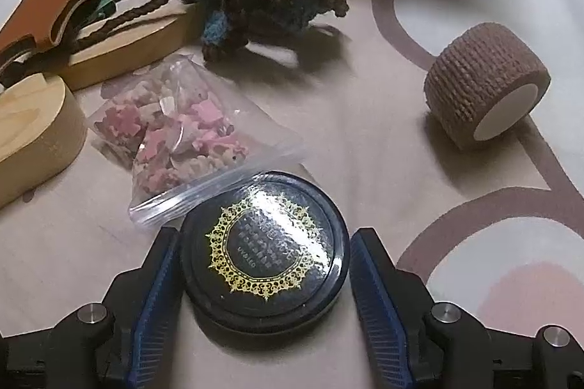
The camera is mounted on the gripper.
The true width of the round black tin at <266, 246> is 4.5 cm.
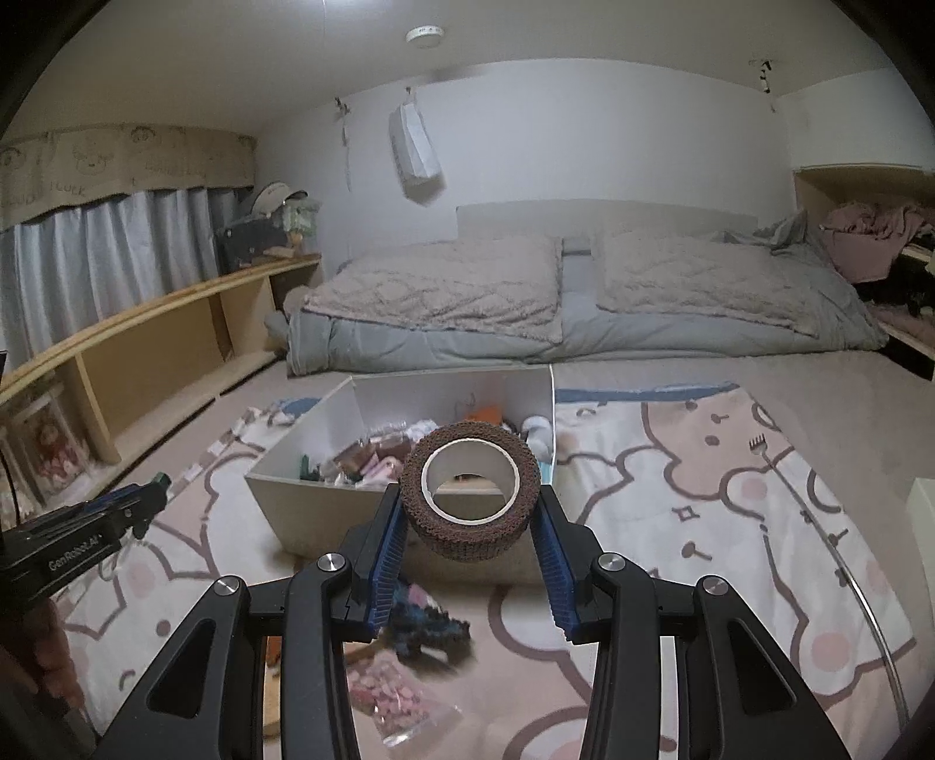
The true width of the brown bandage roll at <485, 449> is 4.3 cm.
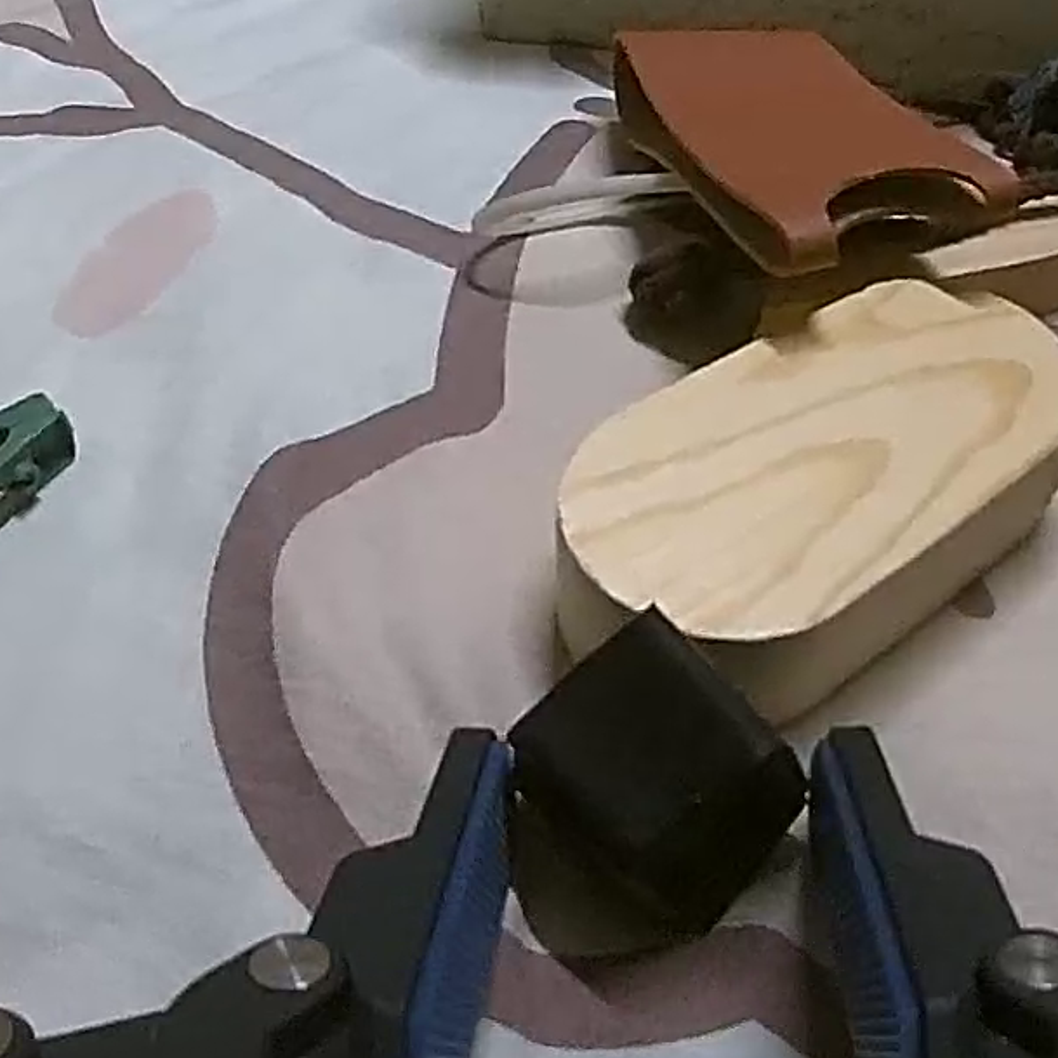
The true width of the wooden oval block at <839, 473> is 4.6 cm.
